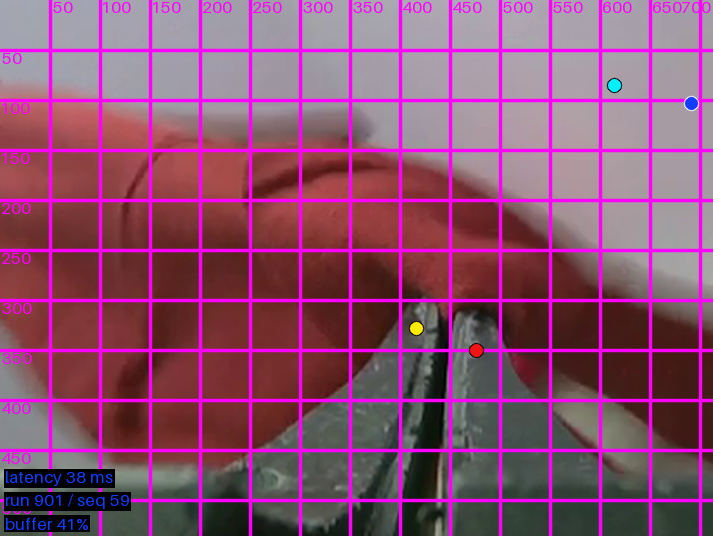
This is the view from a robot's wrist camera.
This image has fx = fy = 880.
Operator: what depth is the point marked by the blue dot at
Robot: About 28.5 inches.
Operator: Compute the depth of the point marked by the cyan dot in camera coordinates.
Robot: About 30.2 inches.
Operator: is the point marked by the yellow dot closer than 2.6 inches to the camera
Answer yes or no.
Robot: No.
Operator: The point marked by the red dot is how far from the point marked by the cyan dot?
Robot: About 28.0 inches.
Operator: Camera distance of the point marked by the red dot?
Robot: About 4.5 inches.
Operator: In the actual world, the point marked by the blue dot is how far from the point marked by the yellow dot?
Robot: About 26.7 inches.
